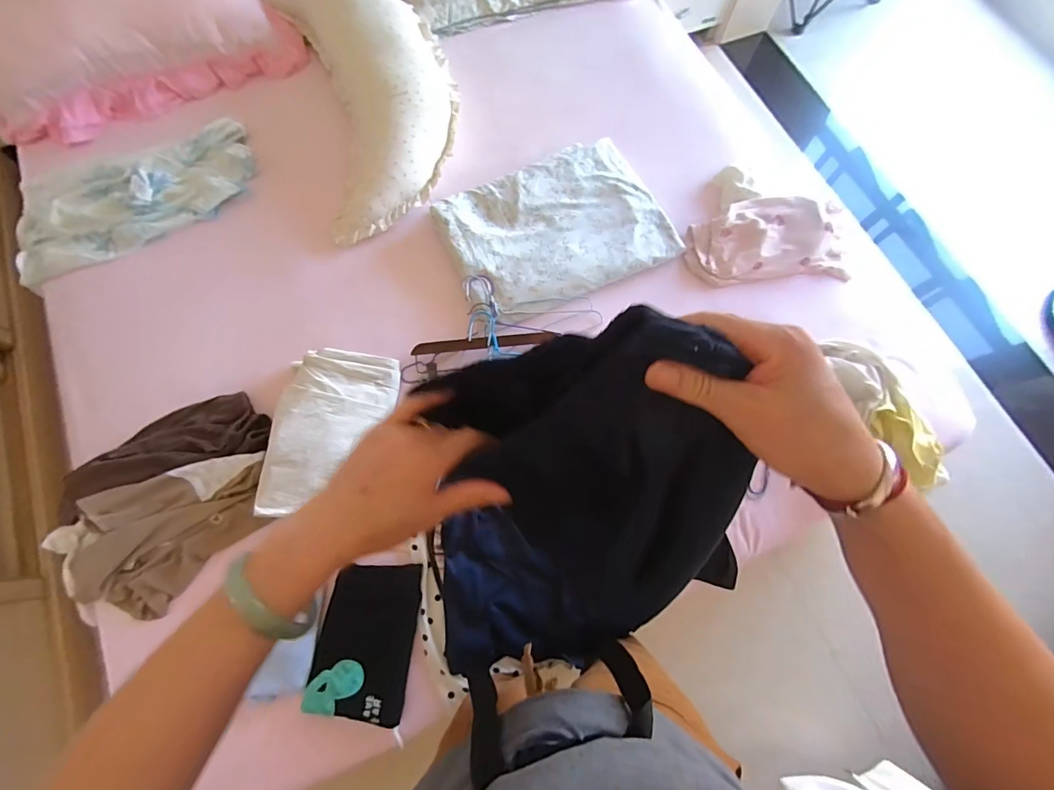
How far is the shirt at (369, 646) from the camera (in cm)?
78.2
